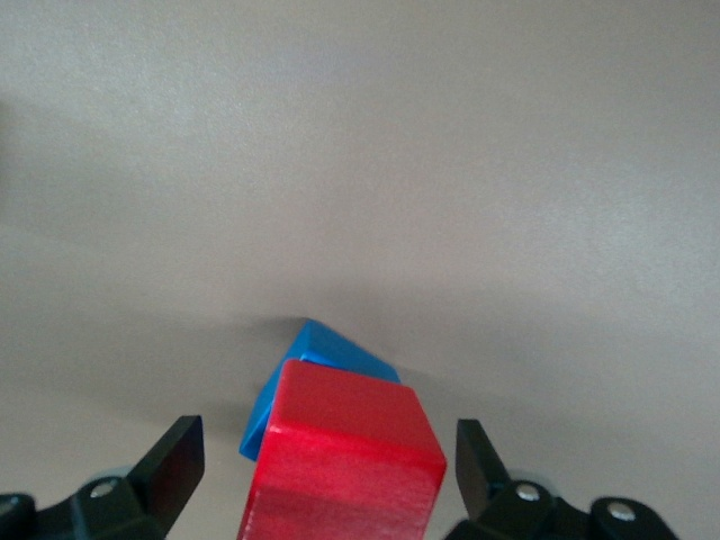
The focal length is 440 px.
How far should I advance the hand so its fingertips are level with the blue block at [318, 345]?
0.011 m
What distance is the red block at [351, 461] from the camera at?
A) 0.227 m B) 0.118 m
B)
In the wrist camera image, what side-to-side and up-down translation aligns the tool tip with the blue block at [318, 345]?
A) left: 0.006 m, up: 0.029 m B) left: 0.006 m, down: 0.029 m
A)
Side offset from my fingertips to the red block at [351, 461]?
right: 0.007 m
